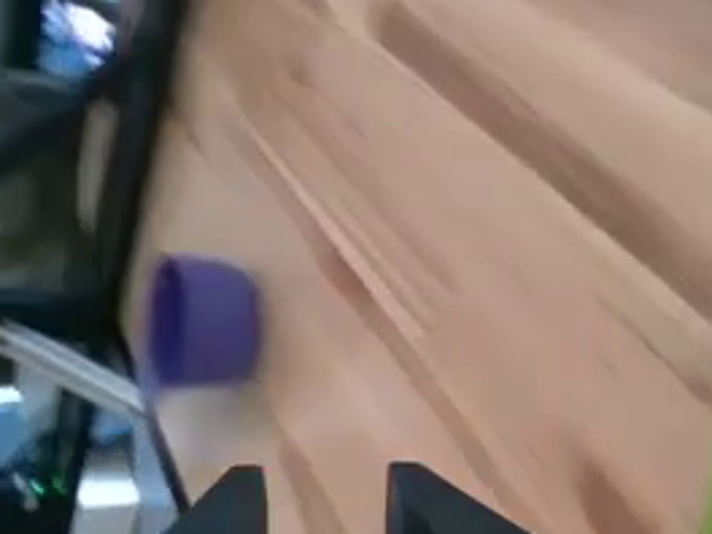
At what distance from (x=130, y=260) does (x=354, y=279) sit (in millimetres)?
333

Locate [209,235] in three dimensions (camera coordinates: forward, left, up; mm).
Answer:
(549, 94, 19)

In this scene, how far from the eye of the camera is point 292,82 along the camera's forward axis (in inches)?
18.20

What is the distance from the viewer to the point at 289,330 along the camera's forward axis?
450mm

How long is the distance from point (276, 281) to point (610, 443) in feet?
0.760

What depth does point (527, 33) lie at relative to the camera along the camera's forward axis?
31.7 centimetres

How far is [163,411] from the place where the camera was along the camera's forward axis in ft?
1.992

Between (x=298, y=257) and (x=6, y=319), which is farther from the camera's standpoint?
(x=6, y=319)

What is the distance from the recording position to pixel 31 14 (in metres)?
0.929

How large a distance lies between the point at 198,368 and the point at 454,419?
17.1 cm

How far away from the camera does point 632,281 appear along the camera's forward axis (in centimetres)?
27.1

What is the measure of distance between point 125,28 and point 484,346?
39.4 centimetres

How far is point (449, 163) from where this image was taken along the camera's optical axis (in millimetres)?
348

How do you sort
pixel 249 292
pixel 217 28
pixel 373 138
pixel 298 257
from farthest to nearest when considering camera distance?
pixel 217 28
pixel 249 292
pixel 298 257
pixel 373 138

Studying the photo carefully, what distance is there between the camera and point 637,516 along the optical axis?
0.857 feet

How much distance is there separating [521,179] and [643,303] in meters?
0.067

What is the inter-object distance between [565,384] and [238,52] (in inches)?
12.38

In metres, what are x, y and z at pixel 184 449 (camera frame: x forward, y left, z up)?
(0.568, 0.115, -0.121)

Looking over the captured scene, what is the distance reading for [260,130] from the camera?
1.611 feet

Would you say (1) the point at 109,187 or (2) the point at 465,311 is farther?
(1) the point at 109,187

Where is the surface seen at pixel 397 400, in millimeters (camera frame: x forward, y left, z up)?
(365, -16, -56)

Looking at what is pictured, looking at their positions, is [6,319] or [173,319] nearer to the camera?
[173,319]

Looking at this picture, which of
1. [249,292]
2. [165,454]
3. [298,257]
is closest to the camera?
[298,257]
